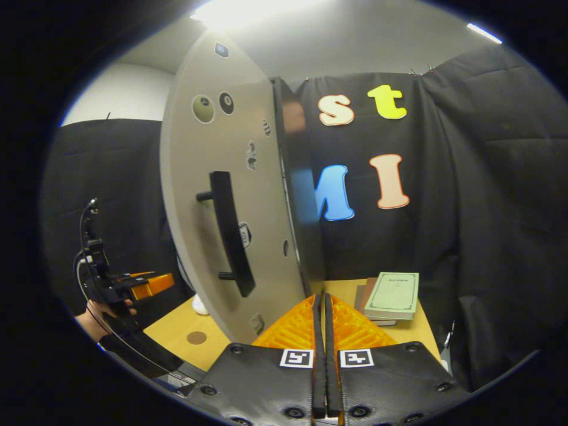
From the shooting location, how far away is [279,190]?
39.8 cm

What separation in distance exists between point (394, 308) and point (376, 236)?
426 millimetres

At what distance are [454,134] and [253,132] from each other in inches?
34.06

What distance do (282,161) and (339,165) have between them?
0.479 metres

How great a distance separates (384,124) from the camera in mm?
727

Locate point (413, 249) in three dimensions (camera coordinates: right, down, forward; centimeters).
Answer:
(60.4, 19.8, 72.3)

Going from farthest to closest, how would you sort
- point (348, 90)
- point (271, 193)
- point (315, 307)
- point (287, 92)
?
1. point (348, 90)
2. point (287, 92)
3. point (271, 193)
4. point (315, 307)

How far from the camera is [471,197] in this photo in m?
0.487

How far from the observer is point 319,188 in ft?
2.781

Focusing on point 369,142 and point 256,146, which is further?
point 369,142

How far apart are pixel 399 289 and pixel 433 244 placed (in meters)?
0.372

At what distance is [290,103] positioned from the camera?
49.8 centimetres

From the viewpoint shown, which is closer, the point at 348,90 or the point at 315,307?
the point at 315,307

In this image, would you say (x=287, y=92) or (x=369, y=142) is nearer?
(x=287, y=92)

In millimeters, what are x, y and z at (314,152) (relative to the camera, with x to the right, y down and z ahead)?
(135, -327, 844)

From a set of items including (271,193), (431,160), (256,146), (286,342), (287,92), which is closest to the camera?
(286,342)

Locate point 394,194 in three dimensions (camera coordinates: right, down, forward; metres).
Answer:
(0.496, -0.100, 0.741)

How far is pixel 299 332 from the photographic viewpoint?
8.2cm

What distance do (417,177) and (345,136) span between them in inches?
16.05

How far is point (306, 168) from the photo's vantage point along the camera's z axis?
2.101ft

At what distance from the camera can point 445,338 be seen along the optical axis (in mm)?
471

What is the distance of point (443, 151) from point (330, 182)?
0.580m

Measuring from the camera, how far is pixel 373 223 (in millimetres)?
788
